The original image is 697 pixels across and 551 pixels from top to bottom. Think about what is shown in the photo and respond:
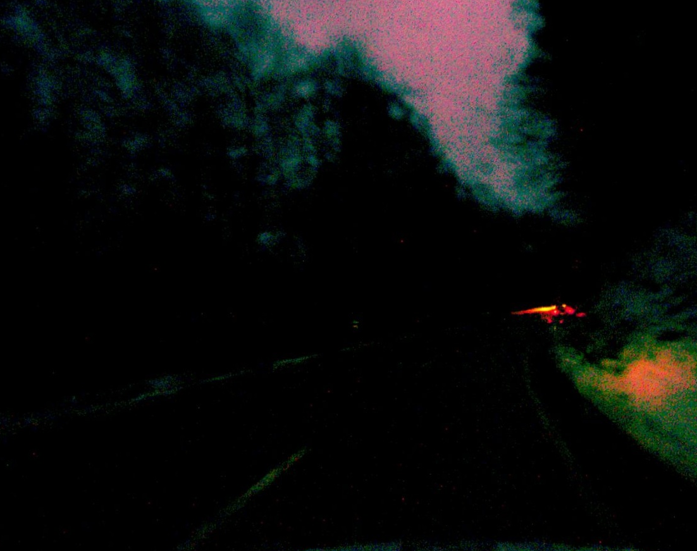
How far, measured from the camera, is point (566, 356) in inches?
620

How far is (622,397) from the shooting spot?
29.3ft

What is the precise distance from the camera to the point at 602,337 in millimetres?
12315

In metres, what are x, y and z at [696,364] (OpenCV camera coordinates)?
(5.57, 1.40, 9.03)

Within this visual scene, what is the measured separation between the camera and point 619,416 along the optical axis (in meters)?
7.40

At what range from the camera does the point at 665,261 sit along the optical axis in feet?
38.6

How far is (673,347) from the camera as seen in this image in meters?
9.53

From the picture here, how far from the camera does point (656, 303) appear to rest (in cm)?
1074

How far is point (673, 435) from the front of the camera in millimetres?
6212

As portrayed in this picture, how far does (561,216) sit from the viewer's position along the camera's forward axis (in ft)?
101

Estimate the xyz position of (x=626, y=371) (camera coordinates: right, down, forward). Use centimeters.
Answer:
(477, 160, 982)

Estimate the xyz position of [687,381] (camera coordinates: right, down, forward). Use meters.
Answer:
(5.29, 1.62, 8.79)
